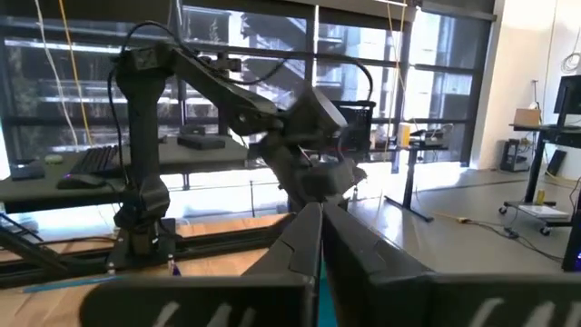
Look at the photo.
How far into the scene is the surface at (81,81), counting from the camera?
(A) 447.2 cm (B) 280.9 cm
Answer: (B)
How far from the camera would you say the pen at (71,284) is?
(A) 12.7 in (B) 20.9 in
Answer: (B)
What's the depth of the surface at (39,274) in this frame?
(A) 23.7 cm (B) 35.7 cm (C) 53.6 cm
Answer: (C)
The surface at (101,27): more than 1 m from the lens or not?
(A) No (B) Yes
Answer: (B)
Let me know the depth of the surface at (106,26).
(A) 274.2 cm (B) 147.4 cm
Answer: (A)
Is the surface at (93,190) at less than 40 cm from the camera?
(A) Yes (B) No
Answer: (B)
